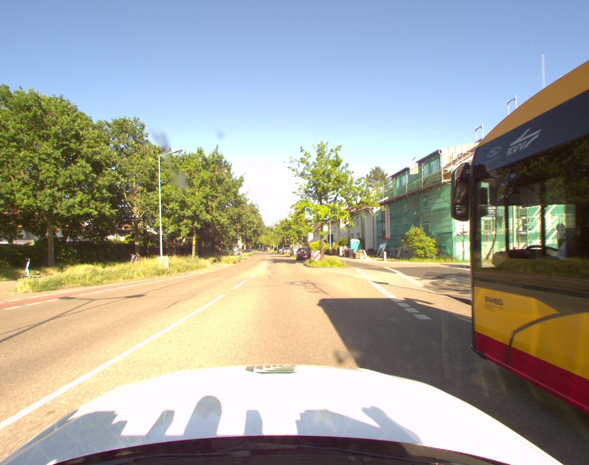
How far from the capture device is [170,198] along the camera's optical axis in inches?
1085

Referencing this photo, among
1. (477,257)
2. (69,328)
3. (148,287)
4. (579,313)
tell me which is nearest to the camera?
(579,313)

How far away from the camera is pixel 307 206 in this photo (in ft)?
80.6

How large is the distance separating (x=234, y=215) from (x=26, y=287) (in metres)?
25.9

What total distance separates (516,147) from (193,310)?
698 centimetres

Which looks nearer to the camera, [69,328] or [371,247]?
[69,328]

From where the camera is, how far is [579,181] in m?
2.63

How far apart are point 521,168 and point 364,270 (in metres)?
15.8

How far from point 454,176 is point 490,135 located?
1.78 feet

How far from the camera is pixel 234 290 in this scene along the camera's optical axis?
11177 millimetres

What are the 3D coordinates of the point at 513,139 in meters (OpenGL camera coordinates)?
(2.13, 0.89, -3.33)

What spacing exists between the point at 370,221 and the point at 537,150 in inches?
1795

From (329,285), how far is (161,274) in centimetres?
1226

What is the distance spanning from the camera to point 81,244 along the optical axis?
28431 millimetres

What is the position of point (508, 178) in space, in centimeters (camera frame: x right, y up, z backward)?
(214, 53, -338)

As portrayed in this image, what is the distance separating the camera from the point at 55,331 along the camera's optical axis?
5.76 metres

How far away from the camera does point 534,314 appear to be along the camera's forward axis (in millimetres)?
3053

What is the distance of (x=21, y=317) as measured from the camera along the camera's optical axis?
7148 millimetres

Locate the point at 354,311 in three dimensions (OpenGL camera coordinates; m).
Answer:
(1.38, -1.87, -7.46)

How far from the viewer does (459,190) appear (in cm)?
402

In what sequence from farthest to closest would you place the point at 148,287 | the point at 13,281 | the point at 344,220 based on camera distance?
1. the point at 344,220
2. the point at 13,281
3. the point at 148,287

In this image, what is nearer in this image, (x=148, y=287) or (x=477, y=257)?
(x=477, y=257)

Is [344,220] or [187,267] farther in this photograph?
[344,220]
